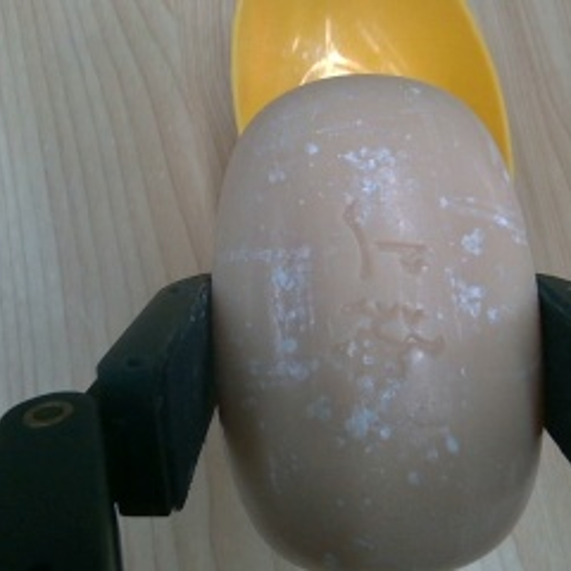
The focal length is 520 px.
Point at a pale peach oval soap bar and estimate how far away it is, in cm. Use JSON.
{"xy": [377, 327], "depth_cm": 6.8}
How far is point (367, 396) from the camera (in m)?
0.067
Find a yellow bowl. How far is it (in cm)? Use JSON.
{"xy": [303, 41], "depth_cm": 16.7}
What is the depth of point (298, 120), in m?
0.079
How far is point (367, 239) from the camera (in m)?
0.070
